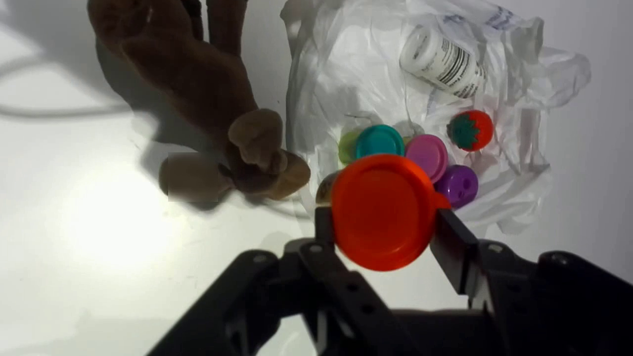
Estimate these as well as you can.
camera depth of the white bottle: 0.352 meters
the red-lidded Play-Doh tub depth estimate: 0.159 meters
approx. length of the white bottle: 0.087 meters
true distance the white bottle located at column 444, row 61 to the red-lidded Play-Doh tub located at column 384, row 213: 0.250 meters
